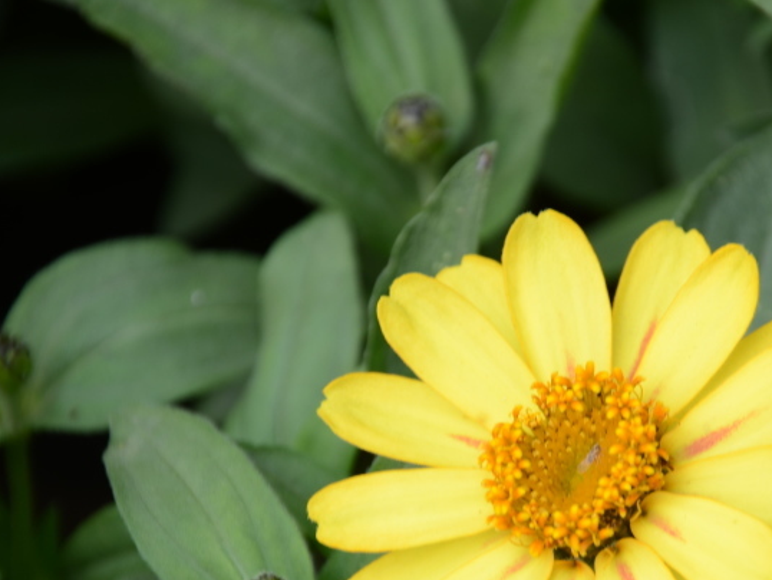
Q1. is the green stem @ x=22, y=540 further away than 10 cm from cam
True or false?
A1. True.

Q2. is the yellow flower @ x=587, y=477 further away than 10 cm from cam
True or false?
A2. True.

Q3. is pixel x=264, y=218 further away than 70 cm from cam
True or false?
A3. False.

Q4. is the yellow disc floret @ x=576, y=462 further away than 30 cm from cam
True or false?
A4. False.

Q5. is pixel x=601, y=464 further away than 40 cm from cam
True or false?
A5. False.

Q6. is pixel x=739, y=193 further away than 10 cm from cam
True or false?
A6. True.

